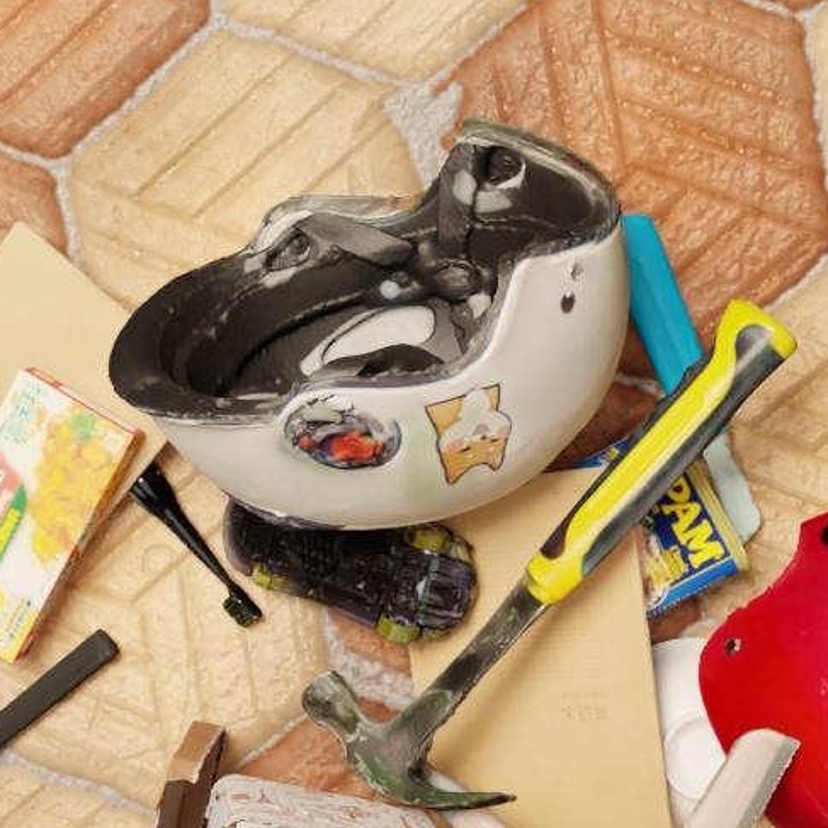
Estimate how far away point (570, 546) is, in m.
0.804
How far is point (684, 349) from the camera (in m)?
0.891
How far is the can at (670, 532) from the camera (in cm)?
88.9
